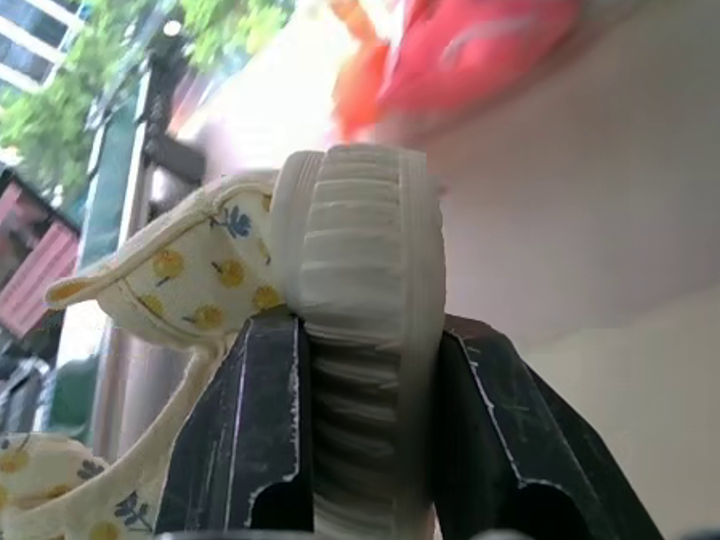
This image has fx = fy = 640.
What depth would a depth sensor at the camera report for the surface at (425, 519), in m? -> 0.085 metres
I need to know: is the surface at (610, 26) nearer the camera than the surface at (353, 351) is? Reply YES or NO. -> NO
Need depth of the surface at (424, 55) from the camera. Report lengths in m. -> 0.286 metres
Where along the depth axis is the shoe @ (350, 319), counting from the camera, in m? -> 0.081 metres
The surface at (469, 93): less than 0.13 metres from camera? Reply YES or NO. -> NO
What distance separates the surface at (173, 297) from the camera, in m? -> 0.128 metres
The surface at (507, 100) — depth, in m? -> 0.300 metres
Quick check: how far is the surface at (425, 519) from the shoe @ (350, 319), in m? -> 0.030 metres
